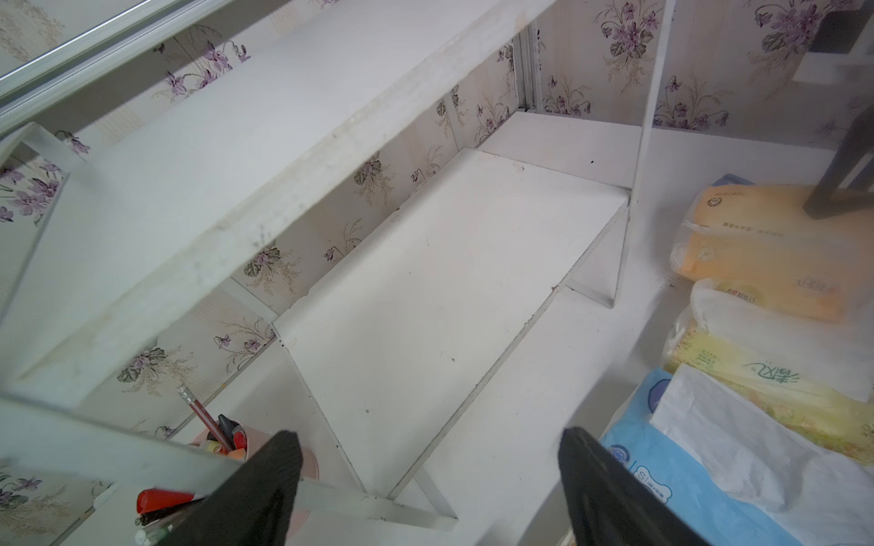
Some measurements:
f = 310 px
(1) To get the tool pointing straight at the blue pack located at (726, 520), which way do I go and by how much (cm)?
Solution: Right 19.4cm, then down 14.1cm.
(2) How far is the yellow tissue pack located at (775, 381) laterally from where the fingertips are (cm)?
Solution: Right 28.1cm.
(3) How far ahead, along the approach direction, is the yellow tissue pack located at (775, 381) from the gripper fingers (cm)?
Solution: Around 12.2cm.
